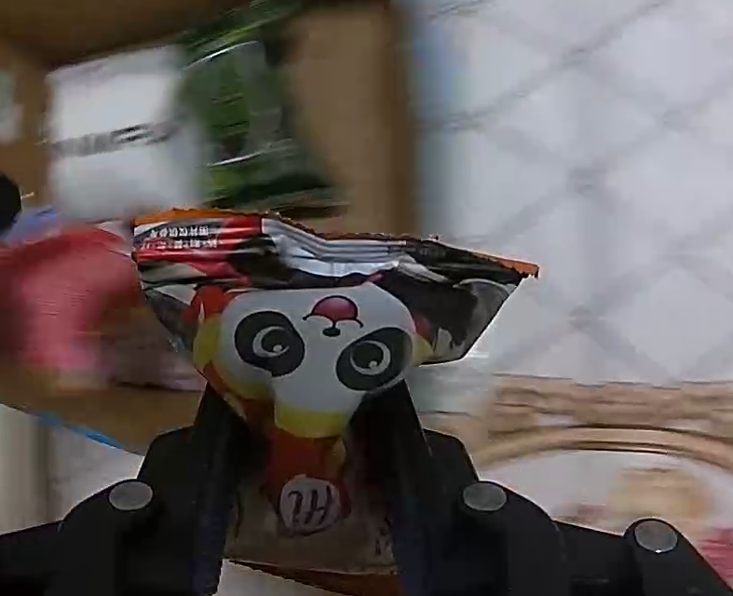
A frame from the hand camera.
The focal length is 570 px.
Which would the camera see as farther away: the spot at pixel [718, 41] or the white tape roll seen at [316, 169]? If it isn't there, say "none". none
